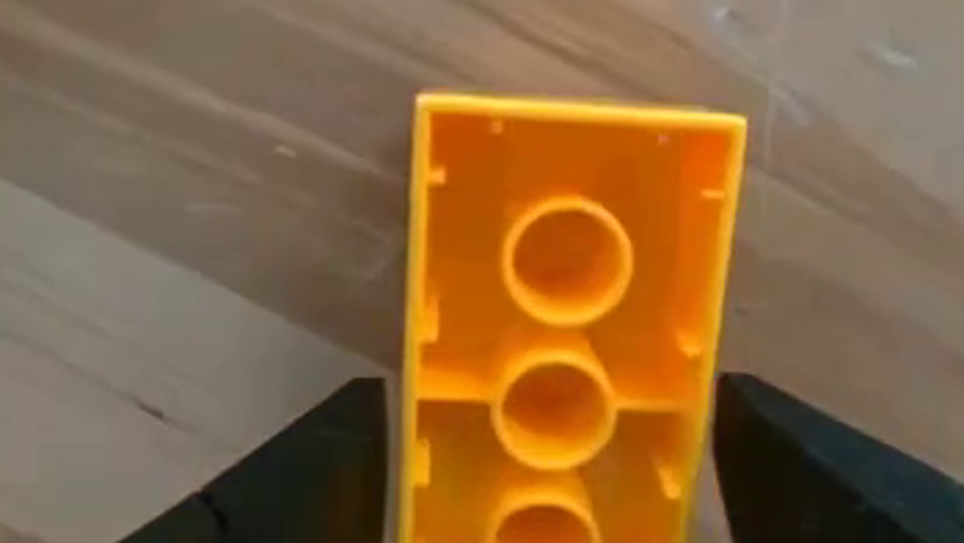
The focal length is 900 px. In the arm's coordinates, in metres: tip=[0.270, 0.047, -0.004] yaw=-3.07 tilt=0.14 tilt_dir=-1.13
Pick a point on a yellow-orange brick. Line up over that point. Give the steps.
Yellow-orange brick: at (563, 356)
Where the gripper would land: (557, 411)
Gap right in the image: about 0.000 m
Gap up in the image: about 0.013 m
Image right, in the arm's axes = (cos(yaw), sin(yaw)) = (cos(-3.07), sin(-3.07)) = (-0.997, -0.072)
Image up, in the arm's axes = (-sin(yaw), cos(yaw)) = (0.072, -0.997)
Move = gap right * image right + gap up * image up = 0.000 * (-0.997, -0.072) + 0.013 * (0.072, -0.997) = (0.001, -0.013) m
Goal = tip + move = (0.270, 0.047) + (0.001, -0.013) = (0.271, 0.034) m
Length of the move = sqrt(0.001^2 + (-0.013)^2) = 0.013 m
Lined up already (within 0.02 m)? 0.013 < 0.02, so yes
